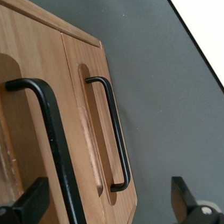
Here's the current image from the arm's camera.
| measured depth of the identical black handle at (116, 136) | 12 in. |
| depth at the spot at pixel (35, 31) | 8 in. |
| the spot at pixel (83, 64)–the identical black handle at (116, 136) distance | 4 in. |
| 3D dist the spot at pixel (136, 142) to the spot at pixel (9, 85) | 12 in. |
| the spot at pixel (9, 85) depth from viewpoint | 6 in. |
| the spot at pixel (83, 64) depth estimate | 12 in. |
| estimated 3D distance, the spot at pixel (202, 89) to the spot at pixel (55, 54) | 10 in. |
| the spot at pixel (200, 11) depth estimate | 14 in. |
